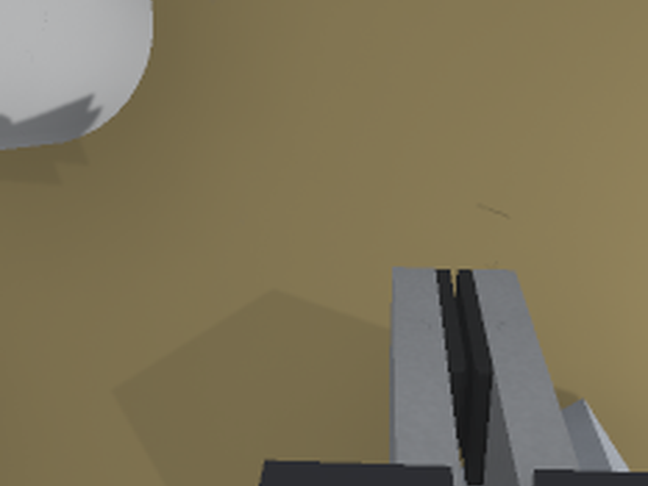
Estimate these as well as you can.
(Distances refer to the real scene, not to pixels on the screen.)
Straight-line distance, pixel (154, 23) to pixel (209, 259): 5.4 cm.
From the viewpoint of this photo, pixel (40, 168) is 18.7 cm away.
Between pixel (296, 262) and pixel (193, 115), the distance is 4.0 cm.
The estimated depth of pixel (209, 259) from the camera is 18.0 cm.
